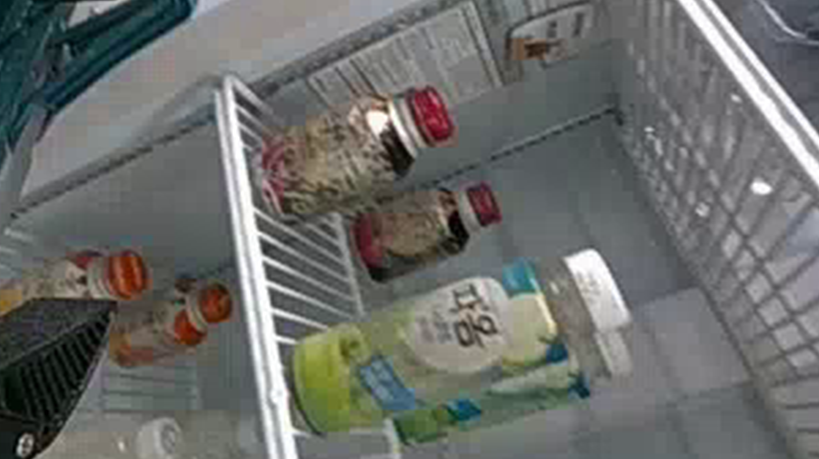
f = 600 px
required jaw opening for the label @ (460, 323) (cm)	4.8
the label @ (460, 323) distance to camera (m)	0.301
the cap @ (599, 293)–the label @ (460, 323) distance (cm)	6.9
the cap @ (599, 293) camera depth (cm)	29.0
